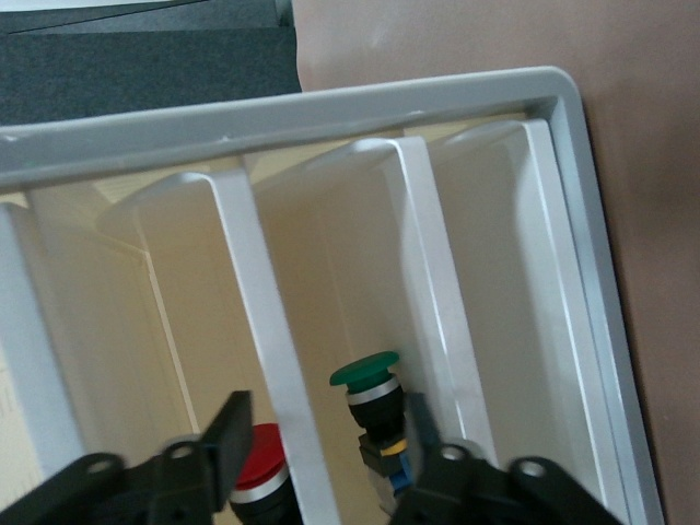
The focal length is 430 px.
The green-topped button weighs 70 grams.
The spot at 299,419 vs the spot at 543,44: is the first one farther from the camera?
No
How far away does the spot at 21,141 sit from the point where this was shot?
Approx. 11.2cm
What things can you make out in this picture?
There is a grey-rimmed container with pale compartments, a green-topped button, a red-topped part, black gripper fingers, a dark grey material and a brownish surface.
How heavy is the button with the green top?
The green-topped button weighs 70 grams.
distance from camera to the drawer at 264,284?
Approx. 14.1cm
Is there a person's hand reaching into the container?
No, there isn't.
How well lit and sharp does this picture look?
The light is fairly dim with shadows inside the compartments, and the image is slightly soft but still clear enough to make out the objects.
whats closer to the camera the spot at 25,200 or the spot at 603,21
The spot at 25,200
